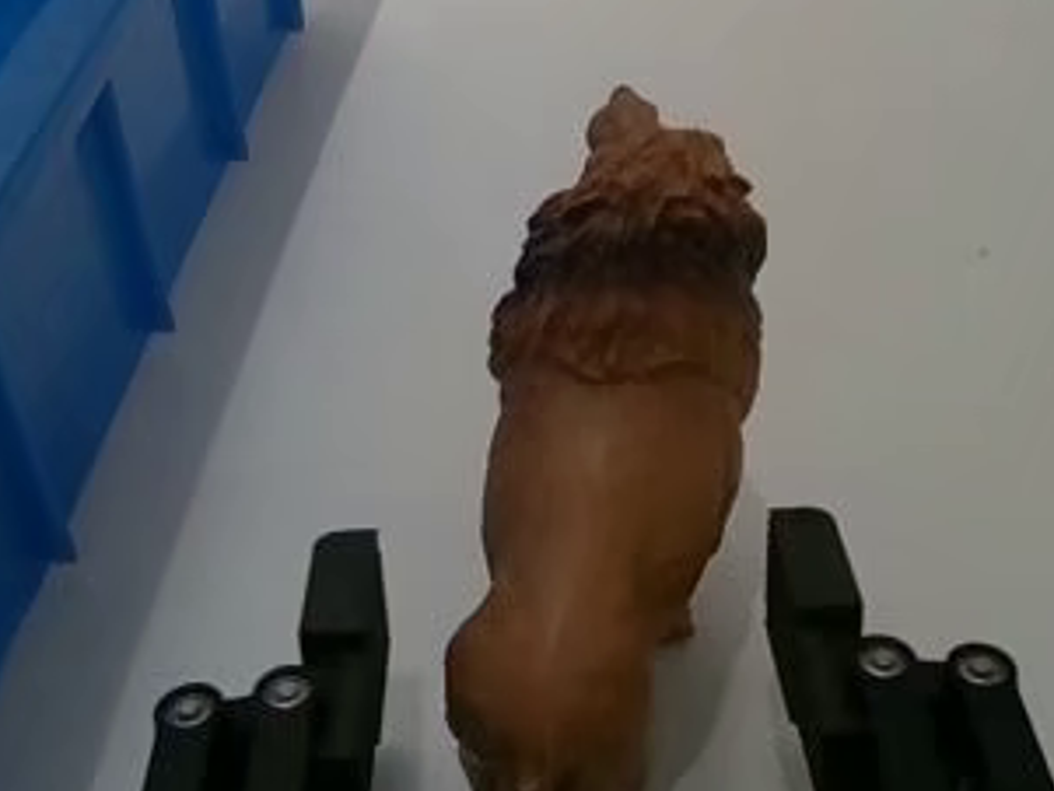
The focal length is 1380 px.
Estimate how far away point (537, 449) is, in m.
0.158
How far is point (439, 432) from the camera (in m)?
0.225
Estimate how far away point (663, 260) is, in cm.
16.3
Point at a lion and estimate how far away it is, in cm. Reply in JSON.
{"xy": [635, 327], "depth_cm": 16.1}
